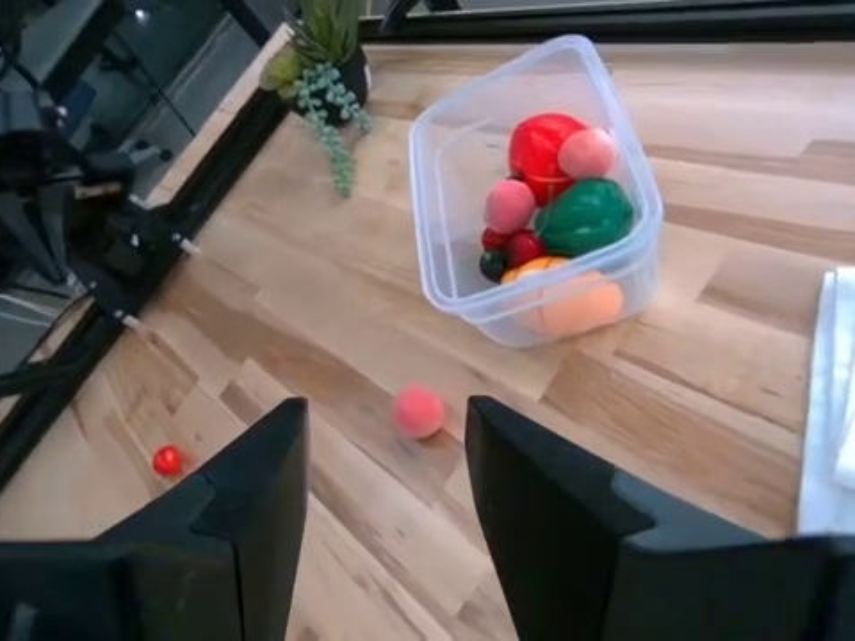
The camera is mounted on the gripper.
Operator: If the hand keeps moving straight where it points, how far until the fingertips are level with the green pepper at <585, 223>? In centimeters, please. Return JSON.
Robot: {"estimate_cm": 23.4}
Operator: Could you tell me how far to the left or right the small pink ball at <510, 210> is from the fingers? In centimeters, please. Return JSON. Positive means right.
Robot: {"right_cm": 9.5}
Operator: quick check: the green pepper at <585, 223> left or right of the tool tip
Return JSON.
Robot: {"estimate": "right"}
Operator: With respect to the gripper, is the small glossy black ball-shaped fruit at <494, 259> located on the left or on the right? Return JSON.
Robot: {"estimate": "right"}
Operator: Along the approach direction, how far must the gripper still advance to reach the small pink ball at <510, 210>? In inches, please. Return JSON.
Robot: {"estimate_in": 10.7}
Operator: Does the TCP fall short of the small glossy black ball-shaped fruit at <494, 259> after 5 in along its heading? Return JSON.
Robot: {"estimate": true}
